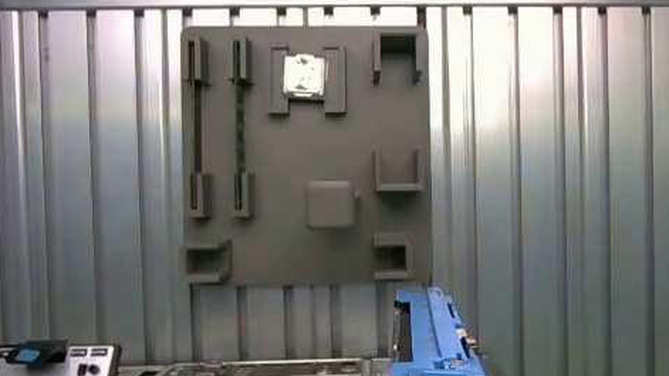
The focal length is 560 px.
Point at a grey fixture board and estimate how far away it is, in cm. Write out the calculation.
Location: (308, 118)
Edges: (306, 27), (306, 283)
Apparent size = 283 - 27 = 256 px
True size ~ 21.4 cm
Distance from the camera = focal length * true size / apparent size = 560 * 21.4 / 256 = 46.8 cm
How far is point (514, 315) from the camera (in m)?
0.489
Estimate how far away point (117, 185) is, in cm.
47.1
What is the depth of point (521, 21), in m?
0.486
